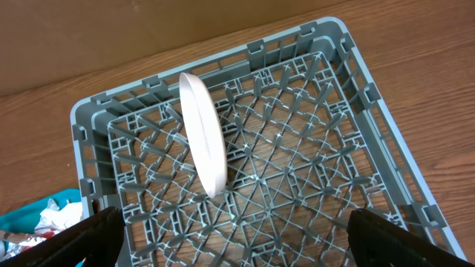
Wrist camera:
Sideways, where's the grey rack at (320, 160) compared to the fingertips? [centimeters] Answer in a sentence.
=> Taken left-right from the claw, the grey rack at (320, 160) is located 14.8 cm to the right.
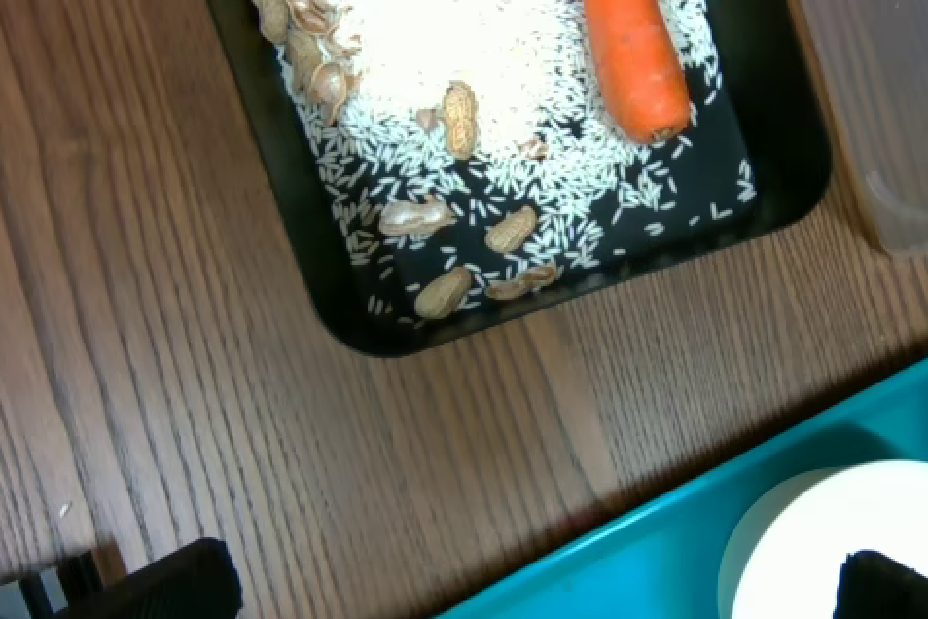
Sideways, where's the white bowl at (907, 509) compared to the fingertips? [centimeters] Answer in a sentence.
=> Taken left-right from the claw, the white bowl at (907, 509) is located 13.1 cm to the right.
